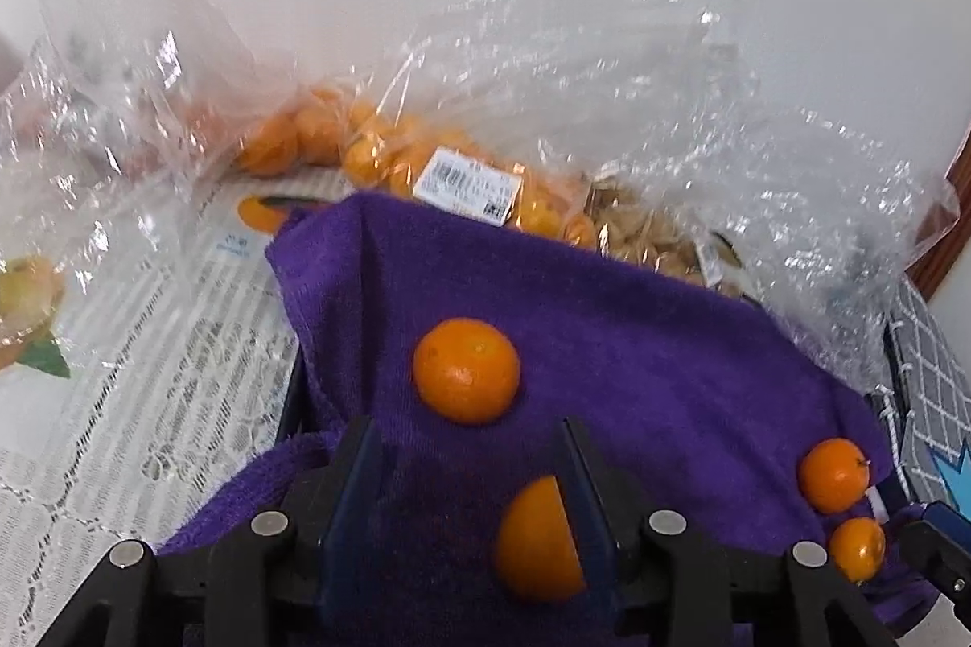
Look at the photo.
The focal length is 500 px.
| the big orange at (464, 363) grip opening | 0.04 m |
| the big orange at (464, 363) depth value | 0.17 m |
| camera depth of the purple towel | 0.24 m |
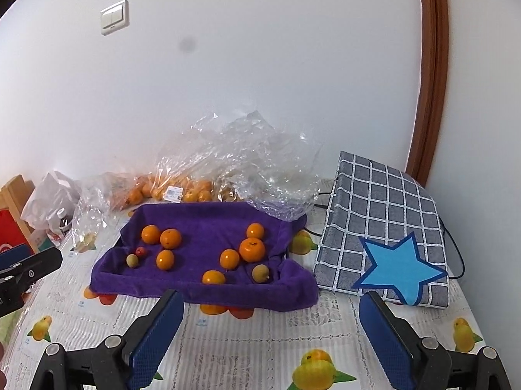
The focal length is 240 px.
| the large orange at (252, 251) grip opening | 0.04 m |
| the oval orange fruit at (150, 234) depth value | 0.42 m |
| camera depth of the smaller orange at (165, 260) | 0.37 m |
